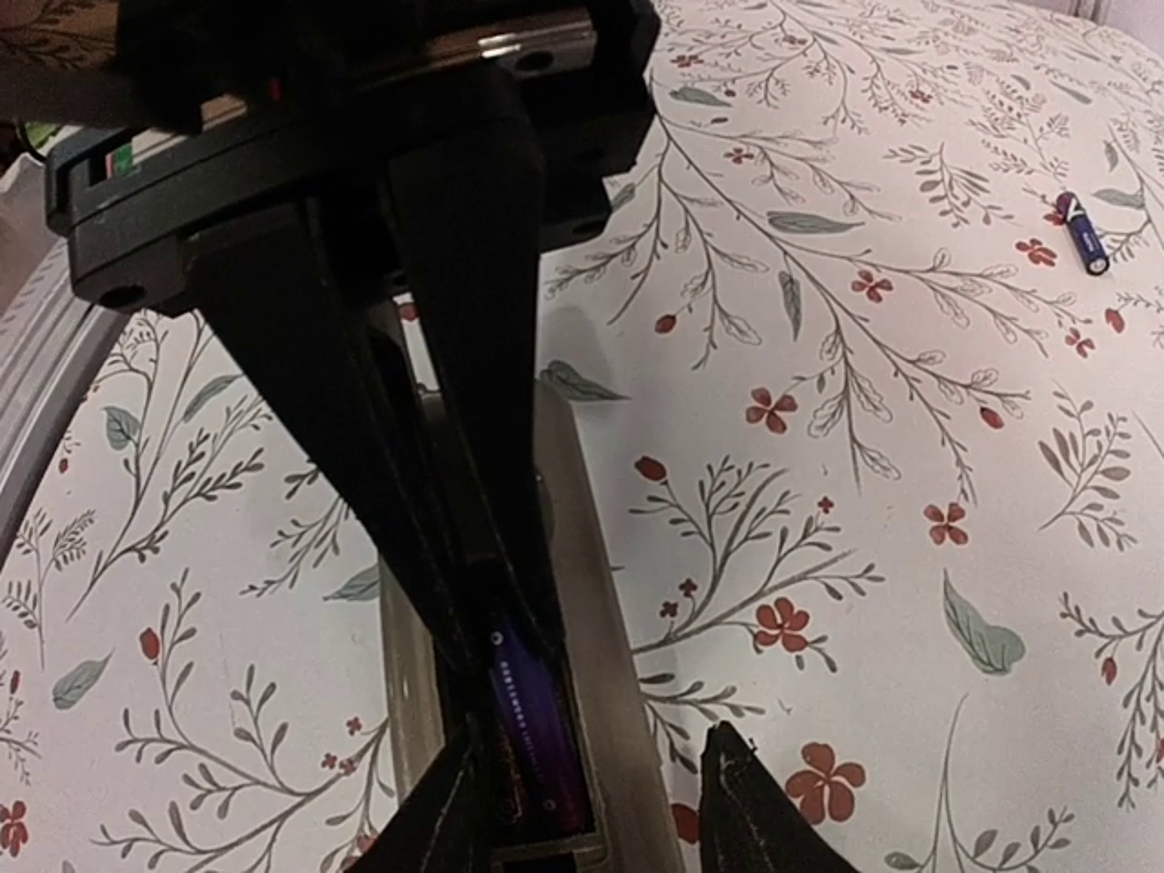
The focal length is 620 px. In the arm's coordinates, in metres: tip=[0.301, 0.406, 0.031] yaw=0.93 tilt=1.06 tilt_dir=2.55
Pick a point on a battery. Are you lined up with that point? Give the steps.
Battery: at (1068, 208)
Where the gripper would land, going straight down: (594, 751)
Offset right in the picture ~ 0.194 m
Offset up in the picture ~ 0.163 m
Picture right, in the arm's axes = (cos(yaw), sin(yaw)) = (cos(0.93), sin(0.93)) = (0.598, 0.802)
Picture up, in the arm's axes = (-sin(yaw), cos(yaw)) = (-0.802, 0.598)
Move = offset right * picture right + offset up * picture up = 0.194 * (0.598, 0.802) + 0.163 * (-0.802, 0.598) = (-0.015, 0.253) m
New position = tip + move = (0.301, 0.406) + (-0.015, 0.253) = (0.286, 0.659) m
Distance to move = sqrt((-0.015)**2 + 0.253**2) = 0.253 m
Lined up (within 0.02 m)? 0.253 >= 0.02, so no
